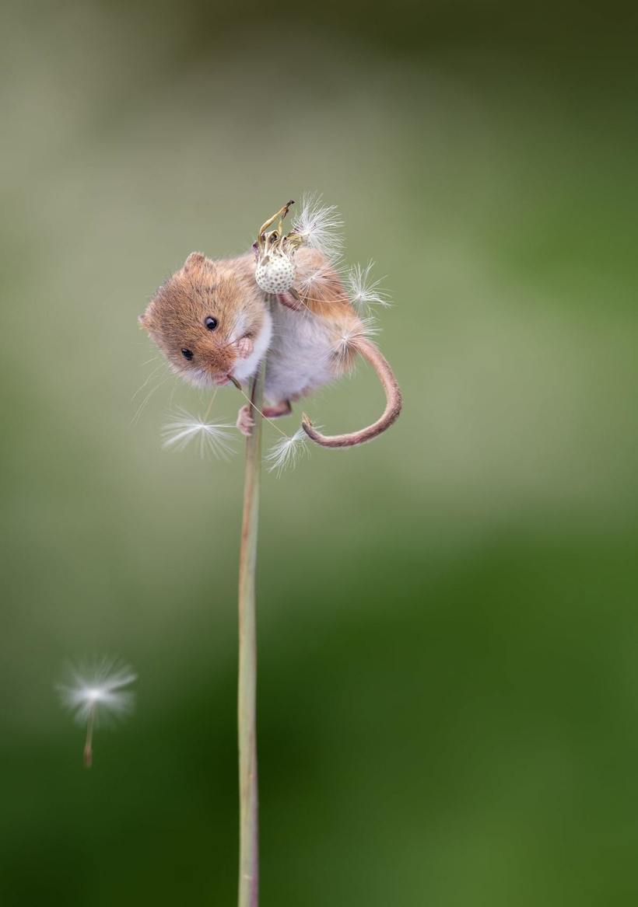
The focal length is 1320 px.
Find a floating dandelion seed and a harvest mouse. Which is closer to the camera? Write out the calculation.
Floating dandelion seed: at (98, 695), depth ≈ 22.8 cm
Harvest mouse: at (270, 326), depth ≈ 20.0 cm
Depths: 20.0 < 22.8
Closer to the camera: harvest mouse
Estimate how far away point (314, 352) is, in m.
0.206
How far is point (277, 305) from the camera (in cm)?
20.3
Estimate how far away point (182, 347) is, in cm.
19.7
